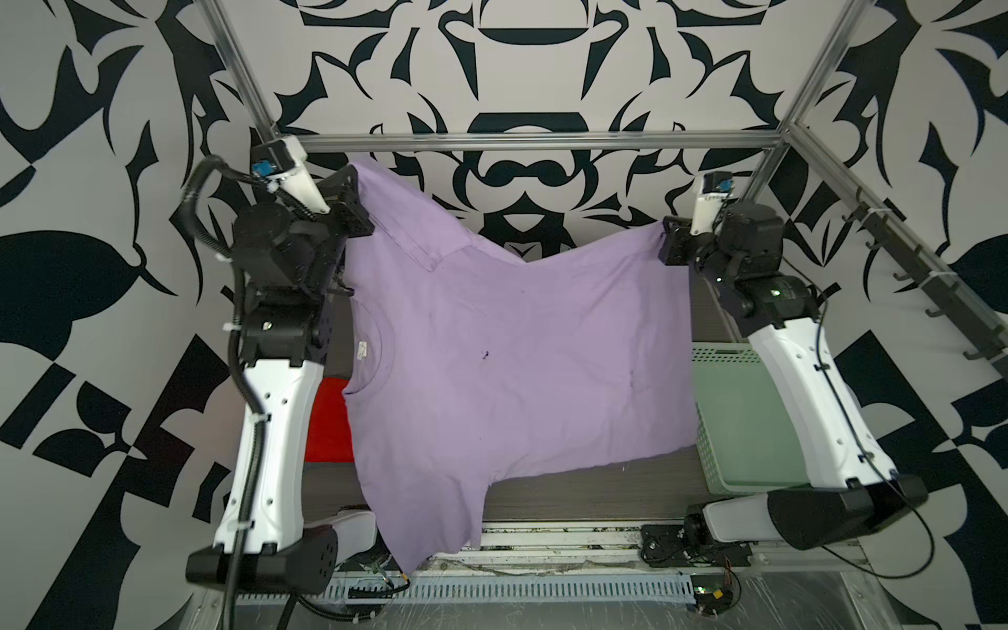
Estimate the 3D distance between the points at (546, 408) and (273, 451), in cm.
65.1
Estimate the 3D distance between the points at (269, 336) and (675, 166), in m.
0.996
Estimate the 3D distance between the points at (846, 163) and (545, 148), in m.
0.614
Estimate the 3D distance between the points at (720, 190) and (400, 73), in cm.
68.4
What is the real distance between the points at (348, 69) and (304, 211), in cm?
57.0
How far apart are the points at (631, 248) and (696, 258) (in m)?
0.144
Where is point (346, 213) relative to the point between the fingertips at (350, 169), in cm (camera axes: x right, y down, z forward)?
2.2, 8.0, -6.9
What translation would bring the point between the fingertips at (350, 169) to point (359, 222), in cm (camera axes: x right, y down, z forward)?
3.5, 8.8, -5.9
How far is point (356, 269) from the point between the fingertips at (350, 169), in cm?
14.6
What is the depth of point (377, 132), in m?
0.949
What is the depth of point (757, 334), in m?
0.484
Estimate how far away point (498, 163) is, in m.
1.023
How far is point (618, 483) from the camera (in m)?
0.830
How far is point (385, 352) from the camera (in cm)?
62.3
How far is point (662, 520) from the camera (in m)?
0.805
